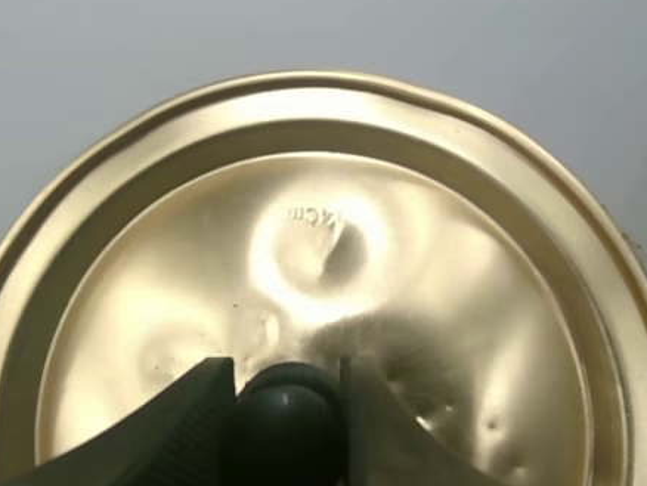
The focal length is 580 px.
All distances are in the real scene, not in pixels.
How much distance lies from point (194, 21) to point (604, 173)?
27.8 centimetres

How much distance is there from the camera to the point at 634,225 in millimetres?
404

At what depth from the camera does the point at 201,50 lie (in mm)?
280

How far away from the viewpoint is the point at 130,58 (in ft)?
0.91

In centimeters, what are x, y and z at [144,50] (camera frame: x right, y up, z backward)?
(-8.6, 9.2, -27.7)

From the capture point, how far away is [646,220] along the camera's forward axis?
407 mm

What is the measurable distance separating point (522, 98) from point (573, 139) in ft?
0.17

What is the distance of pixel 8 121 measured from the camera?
0.28 meters

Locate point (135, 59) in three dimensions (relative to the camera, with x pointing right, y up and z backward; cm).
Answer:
(-9.0, 8.8, -27.7)

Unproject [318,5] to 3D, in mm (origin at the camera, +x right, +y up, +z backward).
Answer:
(-2, 118, -283)

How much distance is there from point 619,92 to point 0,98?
352mm

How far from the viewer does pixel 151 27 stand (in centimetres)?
27.7

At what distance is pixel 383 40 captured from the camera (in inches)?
11.69

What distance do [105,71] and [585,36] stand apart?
0.889 feet

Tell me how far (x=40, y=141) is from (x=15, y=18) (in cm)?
5.6

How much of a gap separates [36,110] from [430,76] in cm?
20.2

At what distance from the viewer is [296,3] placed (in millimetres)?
282

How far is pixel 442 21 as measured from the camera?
0.997 feet
